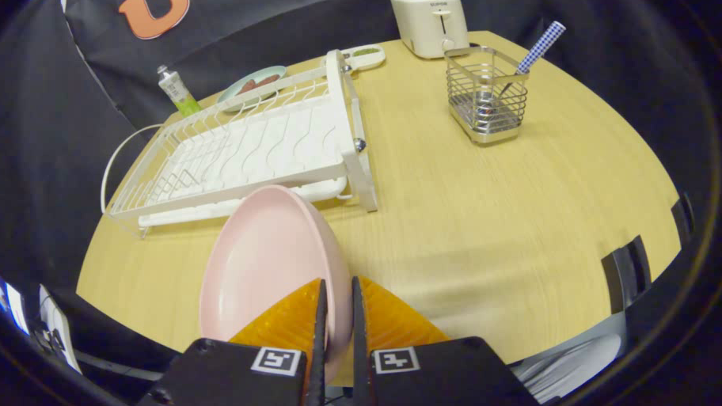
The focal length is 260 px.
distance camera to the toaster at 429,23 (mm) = 357
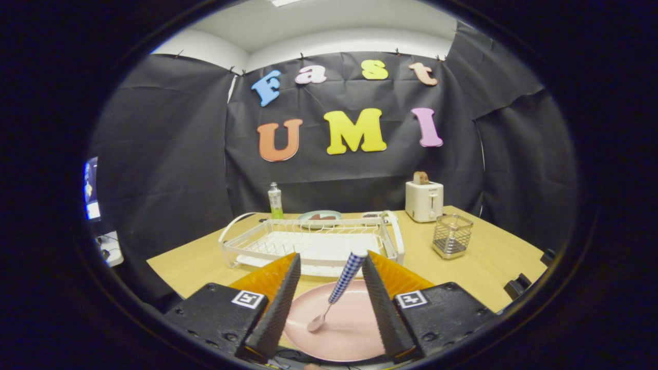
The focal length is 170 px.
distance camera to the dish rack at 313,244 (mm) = 465
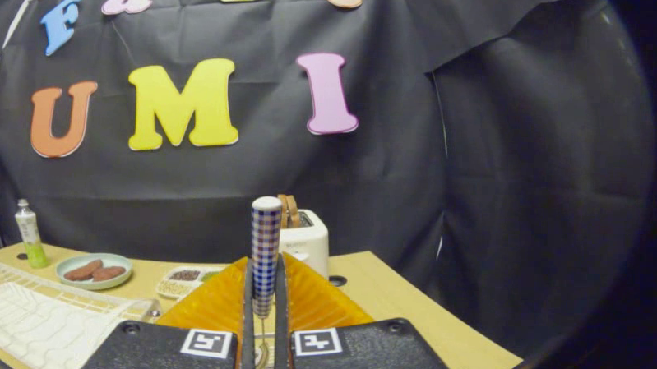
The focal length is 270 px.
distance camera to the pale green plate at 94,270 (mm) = 417
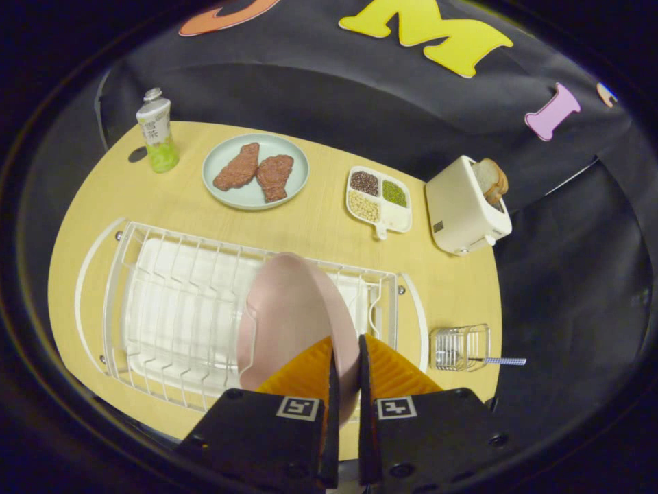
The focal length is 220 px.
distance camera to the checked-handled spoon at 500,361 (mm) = 248
